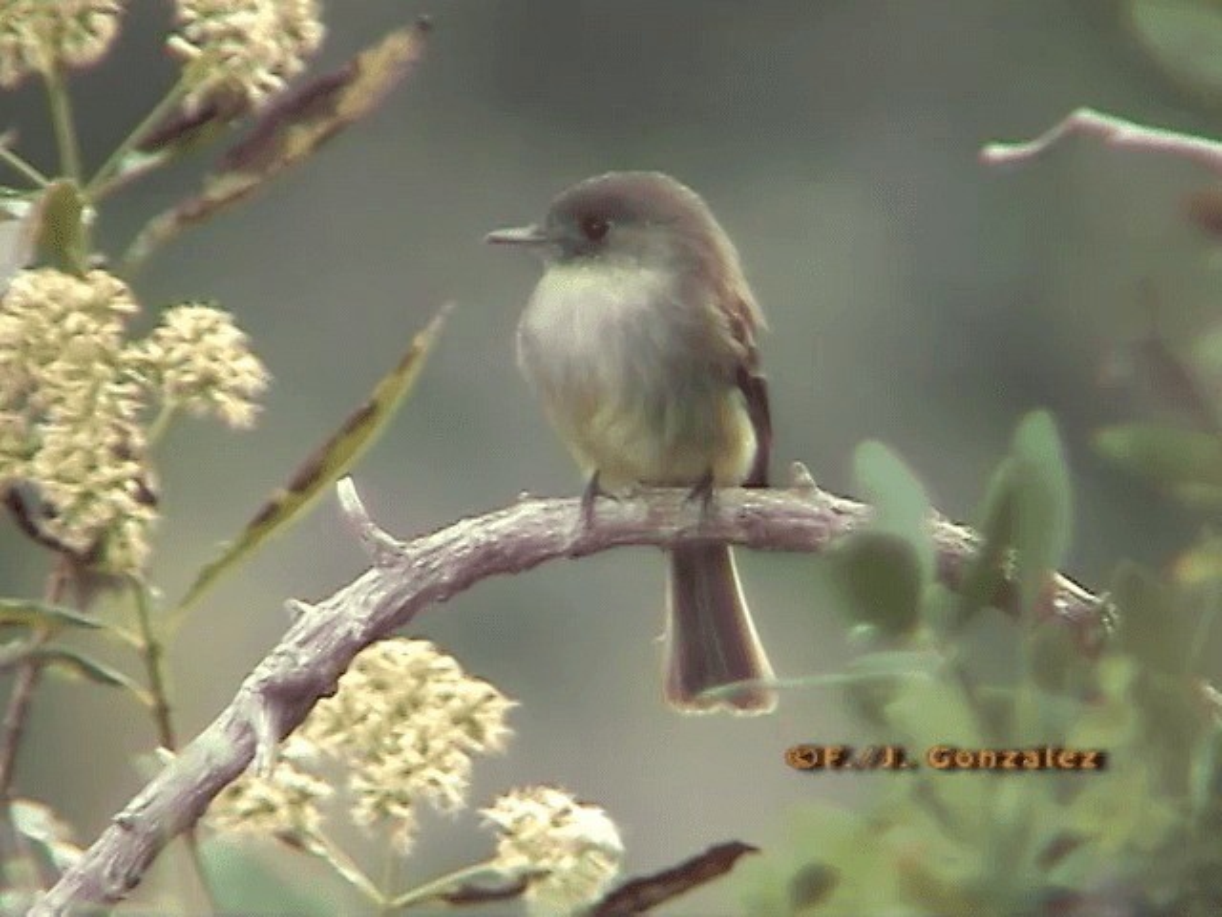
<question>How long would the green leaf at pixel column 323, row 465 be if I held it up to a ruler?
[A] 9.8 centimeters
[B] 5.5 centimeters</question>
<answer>[A]</answer>
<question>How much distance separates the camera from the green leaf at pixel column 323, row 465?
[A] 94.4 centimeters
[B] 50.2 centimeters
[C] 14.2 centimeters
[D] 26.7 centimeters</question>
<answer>[A]</answer>
